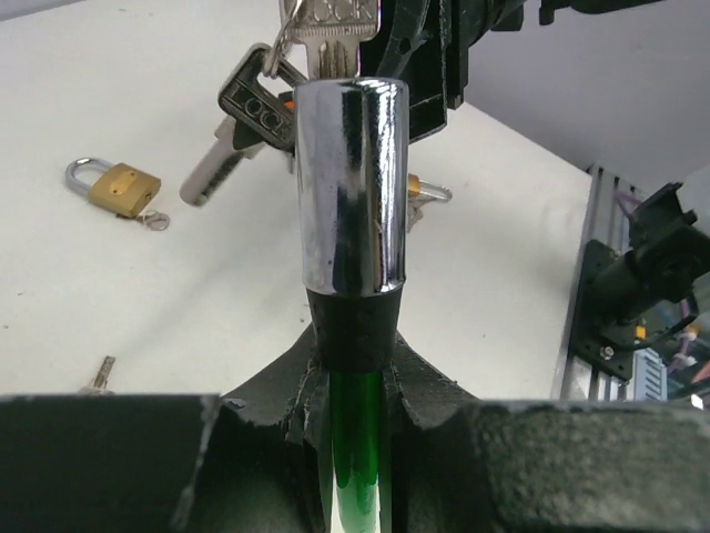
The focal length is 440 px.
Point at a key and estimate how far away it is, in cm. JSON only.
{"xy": [331, 27], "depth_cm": 8.1}
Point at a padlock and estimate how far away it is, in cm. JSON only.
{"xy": [124, 189], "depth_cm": 37.7}
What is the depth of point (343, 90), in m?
0.074
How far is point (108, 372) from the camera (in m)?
0.301
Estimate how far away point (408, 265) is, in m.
0.450
